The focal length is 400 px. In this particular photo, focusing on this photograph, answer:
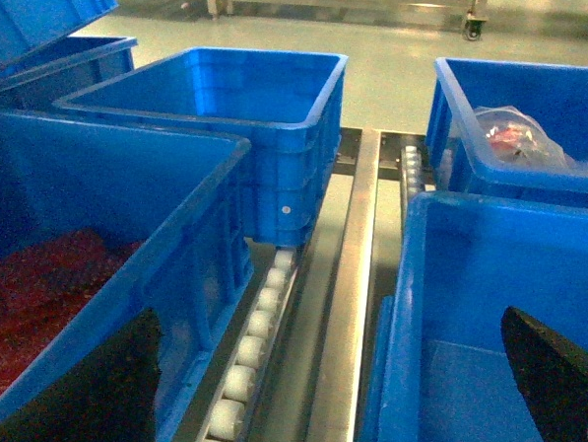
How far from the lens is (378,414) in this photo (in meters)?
0.179

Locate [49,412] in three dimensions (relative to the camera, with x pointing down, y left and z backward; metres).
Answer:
(0.035, 0.044, -0.071)

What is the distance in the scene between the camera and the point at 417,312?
21.6cm

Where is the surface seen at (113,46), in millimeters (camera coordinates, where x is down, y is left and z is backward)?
(-344, 355, -799)

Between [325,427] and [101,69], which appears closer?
[325,427]

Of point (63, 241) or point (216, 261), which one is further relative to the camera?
point (63, 241)

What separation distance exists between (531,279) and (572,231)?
0.052 metres

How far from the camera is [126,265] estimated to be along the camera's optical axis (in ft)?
0.769

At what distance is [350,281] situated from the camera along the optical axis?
0.450 m

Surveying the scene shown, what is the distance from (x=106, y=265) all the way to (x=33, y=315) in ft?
0.268

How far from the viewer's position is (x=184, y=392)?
33.6cm

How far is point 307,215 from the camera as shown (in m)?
0.522

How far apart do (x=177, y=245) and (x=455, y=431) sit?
0.271 metres

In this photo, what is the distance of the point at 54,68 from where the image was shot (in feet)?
2.169

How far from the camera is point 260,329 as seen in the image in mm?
420

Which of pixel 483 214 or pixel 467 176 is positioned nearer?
pixel 483 214

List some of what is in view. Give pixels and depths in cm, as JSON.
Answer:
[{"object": "metal rail", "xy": [343, 315], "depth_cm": 40.7}, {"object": "box", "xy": [406, 315], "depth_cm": 21.1}, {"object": "roller track", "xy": [252, 335], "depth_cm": 41.8}]
